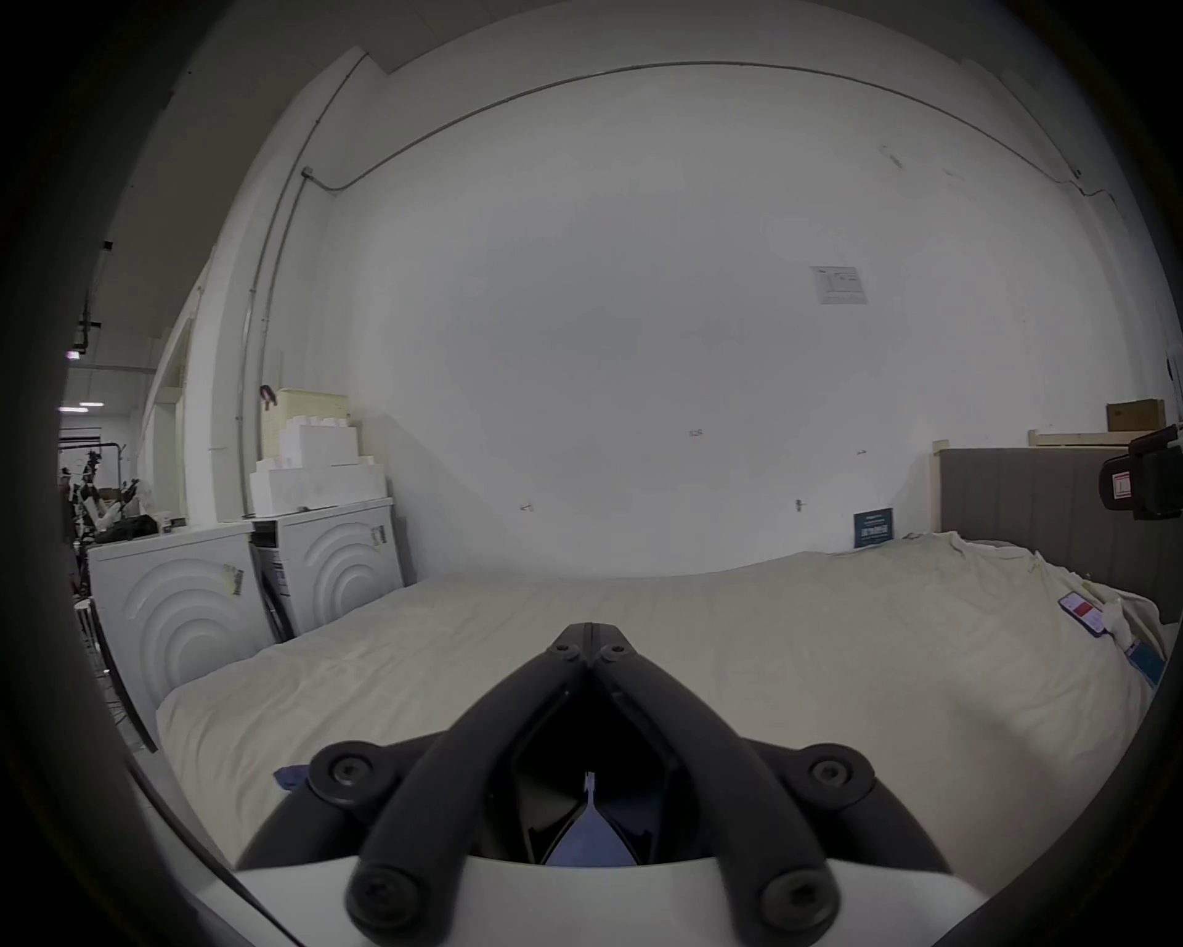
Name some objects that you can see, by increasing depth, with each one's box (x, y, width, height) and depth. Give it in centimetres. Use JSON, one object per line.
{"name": "white washing machine", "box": [252, 498, 151, 137], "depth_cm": 92.7}
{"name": "white foam block", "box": [279, 422, 80, 46], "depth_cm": 95.9}
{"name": "white paper sign", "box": [811, 267, 56, 37], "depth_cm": 98.4}
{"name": "dark blue box", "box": [854, 508, 39, 40], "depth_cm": 99.1}
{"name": "white foam block", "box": [250, 464, 137, 54], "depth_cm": 115.4}

